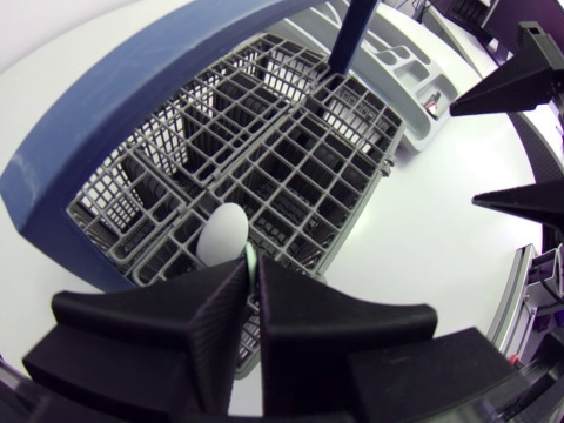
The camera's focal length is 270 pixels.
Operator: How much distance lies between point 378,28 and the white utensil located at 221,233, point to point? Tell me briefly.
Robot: Somewhere around 58.7 cm.
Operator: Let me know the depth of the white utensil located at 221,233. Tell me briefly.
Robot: I'd say 11.4 cm.
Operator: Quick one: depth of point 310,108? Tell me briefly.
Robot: Its depth is about 17.4 cm.
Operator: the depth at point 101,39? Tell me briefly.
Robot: I'd say 31.1 cm.
